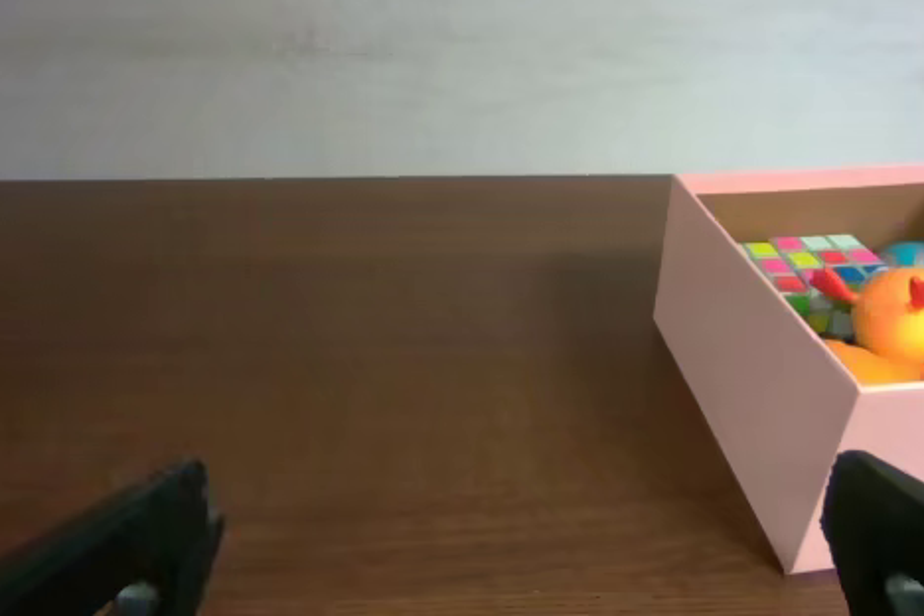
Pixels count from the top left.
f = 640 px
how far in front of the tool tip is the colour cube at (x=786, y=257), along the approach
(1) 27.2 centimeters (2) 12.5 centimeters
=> 1
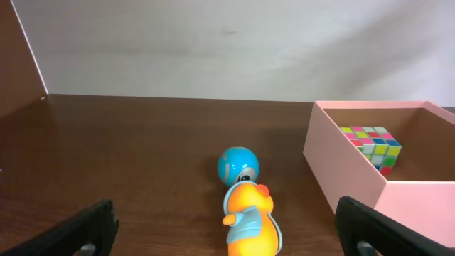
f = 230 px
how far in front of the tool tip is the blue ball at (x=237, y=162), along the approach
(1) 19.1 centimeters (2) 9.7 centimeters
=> 1
